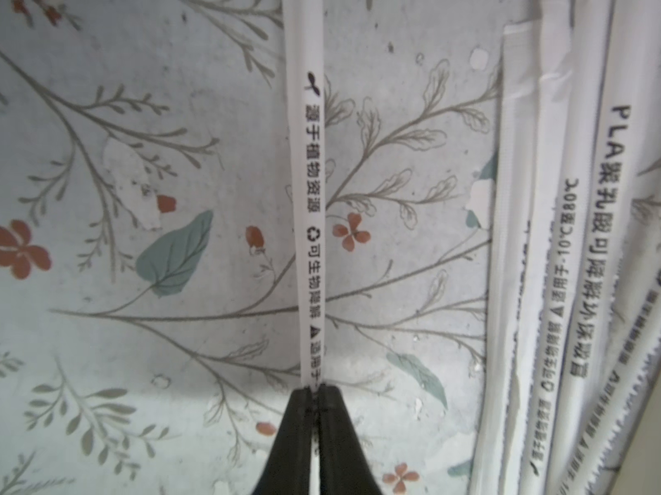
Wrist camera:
Prompt: Which one is more distant from the lens: the spot at pixel (12,59) or the spot at pixel (561,252)?
Response: the spot at pixel (561,252)

Prompt: How far away does the others @ (545,257) sit from the point where this was shot (cm)?
Response: 9.7 centimeters

Prompt: Estimate the camera's range to the spot at pixel (27,467). Answer in cm.
Response: 10.0 centimeters

Prompt: Depth to the spot at pixel (310,354), please. Answer in cm.
Response: 9.6 centimeters

Prompt: Camera-to-spot at pixel (293,321) range (cm)?
Response: 9.6 centimeters

Prompt: From the camera, how far is the spot at pixel (380,114) (cm)?
Response: 8.3 centimeters

Prompt: Find the distance between the spot at pixel (217,355) and the camera. Answer in cm.
Response: 9.6 centimeters

Prompt: Straight-line distance, the spot at pixel (561,252) to the others @ (545,257) (cm)?
Response: 0.5 centimeters

